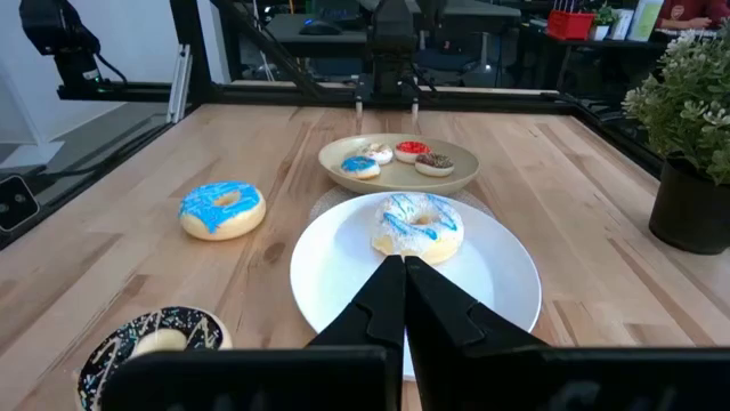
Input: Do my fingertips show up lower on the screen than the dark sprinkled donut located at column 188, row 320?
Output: No.
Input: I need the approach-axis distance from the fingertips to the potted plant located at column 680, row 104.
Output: 22.8 cm.
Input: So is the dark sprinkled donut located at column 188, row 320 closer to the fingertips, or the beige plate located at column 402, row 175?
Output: The dark sprinkled donut.
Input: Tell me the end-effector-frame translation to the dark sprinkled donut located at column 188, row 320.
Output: 13.0 cm to the left; 9.7 cm down; 10.3 cm forward.
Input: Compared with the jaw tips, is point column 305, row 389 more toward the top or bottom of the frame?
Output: Bottom.
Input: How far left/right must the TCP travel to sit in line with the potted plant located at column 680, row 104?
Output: 25.0 cm to the right.
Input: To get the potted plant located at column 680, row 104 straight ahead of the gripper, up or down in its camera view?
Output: Up.
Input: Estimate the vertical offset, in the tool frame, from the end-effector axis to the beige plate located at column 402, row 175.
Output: 7.1 cm down.
